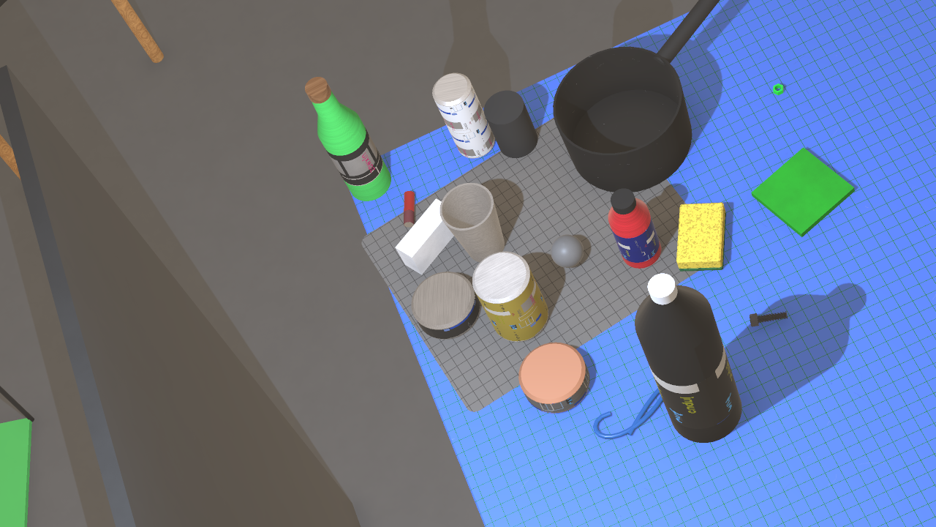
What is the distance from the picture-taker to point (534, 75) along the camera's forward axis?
3.76 meters

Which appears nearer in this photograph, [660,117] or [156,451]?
[156,451]

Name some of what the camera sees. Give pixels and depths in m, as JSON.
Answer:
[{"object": "bottle", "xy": [633, 230], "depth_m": 2.355}]

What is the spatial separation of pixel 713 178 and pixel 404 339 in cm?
117.4

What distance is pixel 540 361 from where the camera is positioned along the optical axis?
236.1cm

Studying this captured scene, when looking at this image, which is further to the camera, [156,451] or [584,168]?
[584,168]

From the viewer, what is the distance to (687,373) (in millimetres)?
2132

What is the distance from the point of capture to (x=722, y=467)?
2264 mm

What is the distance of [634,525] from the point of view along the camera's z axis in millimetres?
2257

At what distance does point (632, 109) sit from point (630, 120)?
0.02 meters

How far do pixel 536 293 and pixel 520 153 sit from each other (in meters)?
0.26

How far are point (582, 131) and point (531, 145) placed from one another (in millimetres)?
71

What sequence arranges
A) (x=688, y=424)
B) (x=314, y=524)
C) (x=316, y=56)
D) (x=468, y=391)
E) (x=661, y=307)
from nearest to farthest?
(x=661, y=307)
(x=688, y=424)
(x=468, y=391)
(x=314, y=524)
(x=316, y=56)

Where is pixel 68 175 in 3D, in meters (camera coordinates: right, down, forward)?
(-0.491, -0.108, 2.333)

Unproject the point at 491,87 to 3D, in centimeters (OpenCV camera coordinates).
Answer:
(4.7, -34.9, 377.2)

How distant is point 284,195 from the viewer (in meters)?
3.77

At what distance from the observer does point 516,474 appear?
7.647 ft

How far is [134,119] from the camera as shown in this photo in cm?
397.6
